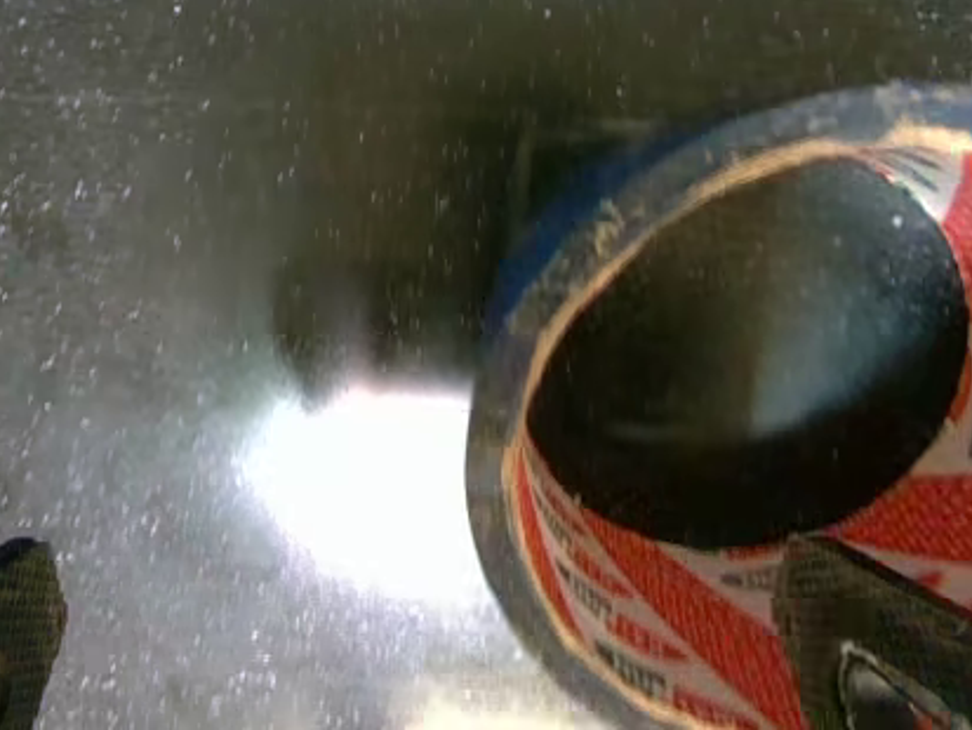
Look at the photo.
Measure the sideways offset of the tape roll located at (742,392) from the jaws. (in meters) A rough figure will do. 0.06 right
How far forward of the tool tip is the tape roll located at (742,392), along the tool axis? (in meters) A rough figure will do. Number only. 0.04
